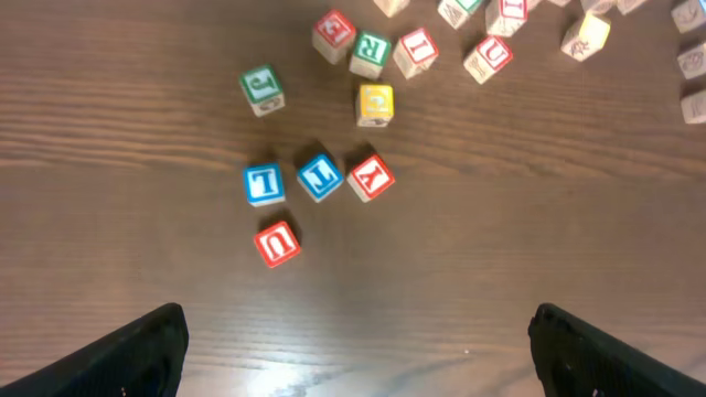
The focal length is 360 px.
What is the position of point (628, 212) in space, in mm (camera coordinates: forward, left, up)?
(390, -299, -15)

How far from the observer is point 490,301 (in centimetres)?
35.6

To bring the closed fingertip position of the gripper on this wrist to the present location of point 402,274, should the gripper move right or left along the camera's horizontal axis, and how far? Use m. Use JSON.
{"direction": "right", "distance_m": 0.045}

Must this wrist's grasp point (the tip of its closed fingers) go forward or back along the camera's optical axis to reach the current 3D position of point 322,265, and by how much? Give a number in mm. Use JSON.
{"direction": "forward", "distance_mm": 242}

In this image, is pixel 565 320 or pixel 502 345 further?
pixel 502 345

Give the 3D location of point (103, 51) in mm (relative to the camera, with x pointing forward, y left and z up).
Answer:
(332, 237, 138)

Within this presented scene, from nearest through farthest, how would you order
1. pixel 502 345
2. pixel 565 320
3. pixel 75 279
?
pixel 565 320, pixel 75 279, pixel 502 345

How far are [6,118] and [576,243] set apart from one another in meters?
0.558

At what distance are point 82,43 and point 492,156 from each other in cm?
41.2

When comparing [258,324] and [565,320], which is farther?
[258,324]

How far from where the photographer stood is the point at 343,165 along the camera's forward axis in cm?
35.1

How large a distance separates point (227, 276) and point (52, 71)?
246 mm

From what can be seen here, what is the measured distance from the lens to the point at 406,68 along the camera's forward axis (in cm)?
35.9

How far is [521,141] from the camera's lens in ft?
1.252

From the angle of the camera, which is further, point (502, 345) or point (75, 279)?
point (502, 345)

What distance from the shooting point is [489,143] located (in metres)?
0.376

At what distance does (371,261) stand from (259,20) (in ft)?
0.866

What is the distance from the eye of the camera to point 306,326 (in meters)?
0.328

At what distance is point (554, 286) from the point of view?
36.7 centimetres

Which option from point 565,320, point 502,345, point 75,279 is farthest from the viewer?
point 502,345

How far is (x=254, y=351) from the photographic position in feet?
1.049

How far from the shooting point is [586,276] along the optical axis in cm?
37.4

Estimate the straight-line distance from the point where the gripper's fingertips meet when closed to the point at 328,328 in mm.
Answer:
252

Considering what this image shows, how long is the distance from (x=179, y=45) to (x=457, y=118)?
0.285 metres

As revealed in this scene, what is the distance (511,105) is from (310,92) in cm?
21.5

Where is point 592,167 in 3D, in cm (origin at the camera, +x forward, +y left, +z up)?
(39.0, -26.0, 3.5)

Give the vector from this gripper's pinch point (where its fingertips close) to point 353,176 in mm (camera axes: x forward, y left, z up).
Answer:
(225, 1, 53)
